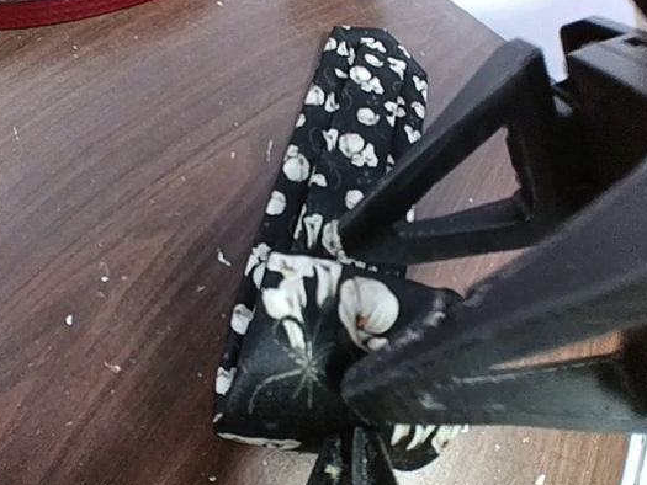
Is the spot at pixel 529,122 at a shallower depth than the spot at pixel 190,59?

Yes

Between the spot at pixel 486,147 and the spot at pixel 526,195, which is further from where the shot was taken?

The spot at pixel 486,147

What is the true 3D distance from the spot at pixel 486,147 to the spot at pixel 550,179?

6.7 in

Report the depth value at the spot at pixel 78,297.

5.5 in

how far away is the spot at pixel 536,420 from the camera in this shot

3.0 in

